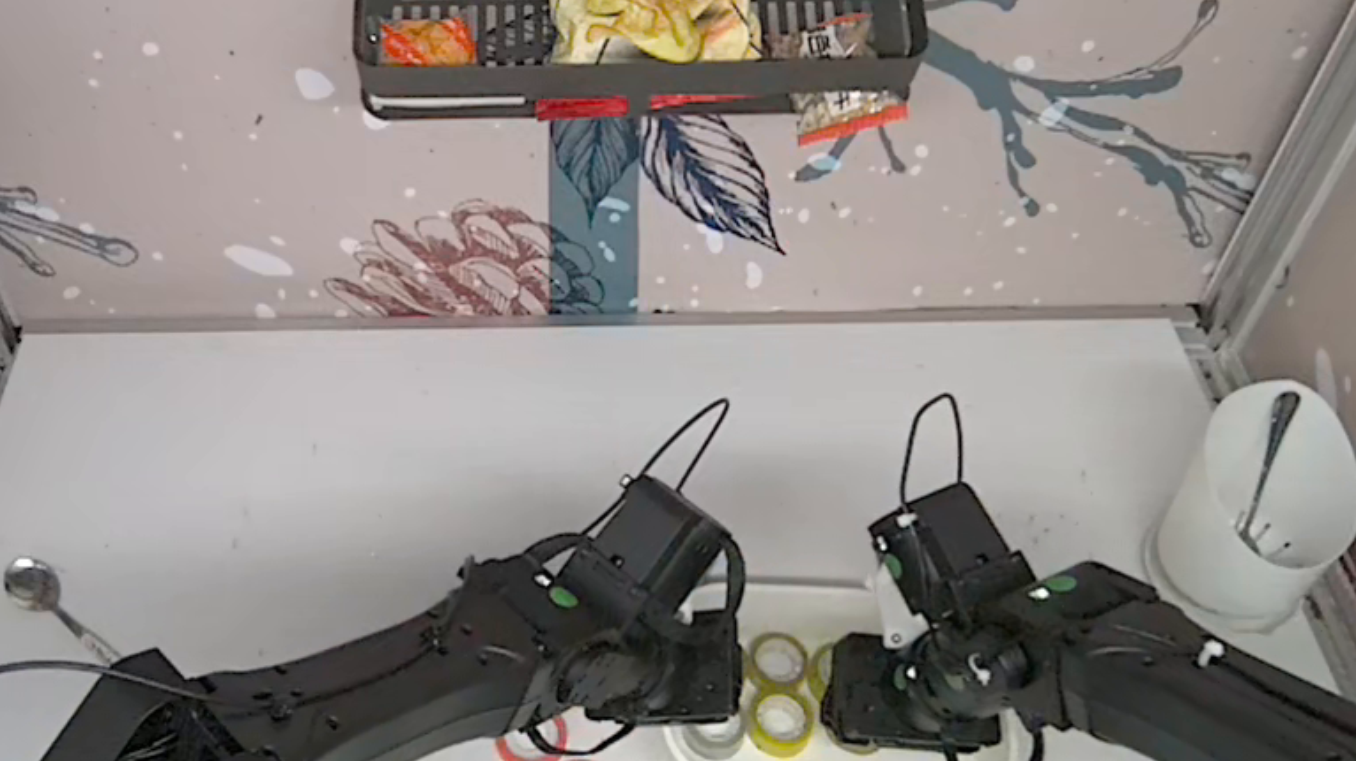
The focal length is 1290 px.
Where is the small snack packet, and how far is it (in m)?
(815, 117), 0.912 m
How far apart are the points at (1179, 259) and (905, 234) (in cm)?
27.1
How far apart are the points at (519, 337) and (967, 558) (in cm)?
63.2
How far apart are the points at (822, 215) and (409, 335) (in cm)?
41.2
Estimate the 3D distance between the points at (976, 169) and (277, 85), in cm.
63.2
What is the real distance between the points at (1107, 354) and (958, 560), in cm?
59.5
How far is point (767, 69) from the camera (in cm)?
92.3
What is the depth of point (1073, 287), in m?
1.250
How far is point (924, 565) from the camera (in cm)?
73.2
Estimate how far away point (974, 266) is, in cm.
123.2
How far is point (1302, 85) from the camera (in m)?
1.088
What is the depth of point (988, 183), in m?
1.186
